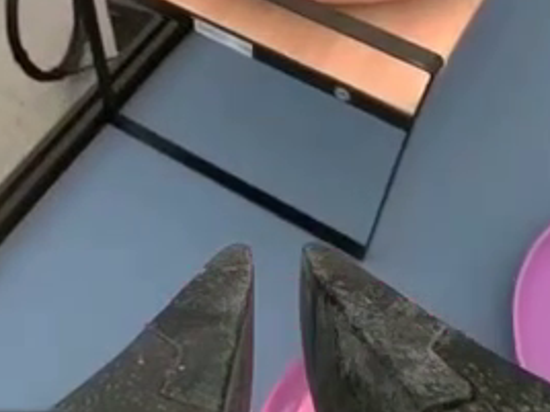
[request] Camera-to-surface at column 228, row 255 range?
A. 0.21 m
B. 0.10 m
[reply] B
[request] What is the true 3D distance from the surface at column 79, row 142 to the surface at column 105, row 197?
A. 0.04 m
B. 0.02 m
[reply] A
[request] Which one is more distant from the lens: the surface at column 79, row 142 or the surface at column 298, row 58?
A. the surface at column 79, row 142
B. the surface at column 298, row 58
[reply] A
